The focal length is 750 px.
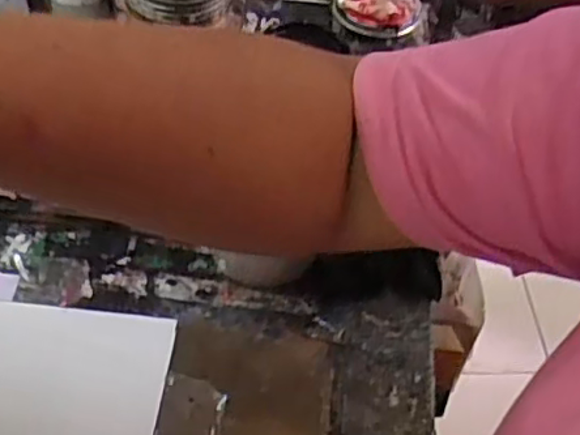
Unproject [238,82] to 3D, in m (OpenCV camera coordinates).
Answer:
(-0.018, -0.048, 0.268)

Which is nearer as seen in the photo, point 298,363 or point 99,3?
point 298,363

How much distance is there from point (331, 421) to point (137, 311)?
0.180 meters

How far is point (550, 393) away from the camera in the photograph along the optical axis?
0.324 metres

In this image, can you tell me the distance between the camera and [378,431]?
0.560m

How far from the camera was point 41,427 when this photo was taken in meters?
0.544

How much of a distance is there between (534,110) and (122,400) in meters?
0.395

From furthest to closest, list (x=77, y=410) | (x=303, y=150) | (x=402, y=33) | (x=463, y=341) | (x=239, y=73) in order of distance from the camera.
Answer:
1. (x=402, y=33)
2. (x=463, y=341)
3. (x=77, y=410)
4. (x=303, y=150)
5. (x=239, y=73)

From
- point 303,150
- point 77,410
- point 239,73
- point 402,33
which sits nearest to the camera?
point 239,73

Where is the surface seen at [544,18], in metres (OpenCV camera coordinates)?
(0.103, -0.081, 0.310)

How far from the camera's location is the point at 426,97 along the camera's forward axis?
30.5 cm

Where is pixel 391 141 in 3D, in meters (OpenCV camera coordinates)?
(0.041, -0.031, 0.308)

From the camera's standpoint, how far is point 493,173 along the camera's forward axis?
0.295 meters

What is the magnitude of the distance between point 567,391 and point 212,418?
12.18 inches

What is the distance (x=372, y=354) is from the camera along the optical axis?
605 millimetres

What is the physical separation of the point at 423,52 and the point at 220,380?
1.122 feet

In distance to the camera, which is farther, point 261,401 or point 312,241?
point 261,401

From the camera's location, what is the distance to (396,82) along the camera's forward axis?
0.313 metres

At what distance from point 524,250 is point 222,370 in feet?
1.082

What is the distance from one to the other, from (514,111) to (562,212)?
0.043m

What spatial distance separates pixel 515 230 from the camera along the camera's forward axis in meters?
0.302

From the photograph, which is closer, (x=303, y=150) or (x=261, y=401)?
(x=303, y=150)

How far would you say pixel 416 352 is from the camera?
1.992 feet
